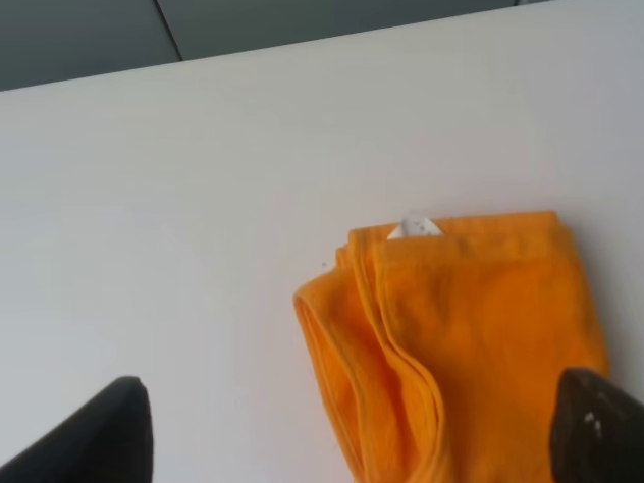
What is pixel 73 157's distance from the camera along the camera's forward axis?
0.466m

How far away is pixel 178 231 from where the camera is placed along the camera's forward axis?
0.450 meters

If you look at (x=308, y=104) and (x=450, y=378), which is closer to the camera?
(x=450, y=378)

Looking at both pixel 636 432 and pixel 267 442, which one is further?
pixel 267 442

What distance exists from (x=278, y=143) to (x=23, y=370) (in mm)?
238

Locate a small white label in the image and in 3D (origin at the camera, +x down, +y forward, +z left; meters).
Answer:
(414,228), at (-0.008, 0.394, -0.059)

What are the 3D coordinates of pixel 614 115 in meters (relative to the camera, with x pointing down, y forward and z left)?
(-0.095, 0.474, -0.222)

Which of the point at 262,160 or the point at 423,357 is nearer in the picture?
the point at 423,357

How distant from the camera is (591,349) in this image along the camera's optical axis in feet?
1.244

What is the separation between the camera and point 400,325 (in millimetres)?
368

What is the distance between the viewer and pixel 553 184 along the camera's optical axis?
45.9cm

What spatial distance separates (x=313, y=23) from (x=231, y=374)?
354mm

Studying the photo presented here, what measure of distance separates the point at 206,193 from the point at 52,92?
147 mm

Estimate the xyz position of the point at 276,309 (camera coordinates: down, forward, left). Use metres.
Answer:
(0.048, 0.435, 0.032)

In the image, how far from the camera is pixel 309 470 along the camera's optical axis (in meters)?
0.406

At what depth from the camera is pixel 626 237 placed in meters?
0.448

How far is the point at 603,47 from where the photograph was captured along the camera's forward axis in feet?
1.606

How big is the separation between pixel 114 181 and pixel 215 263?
99 millimetres
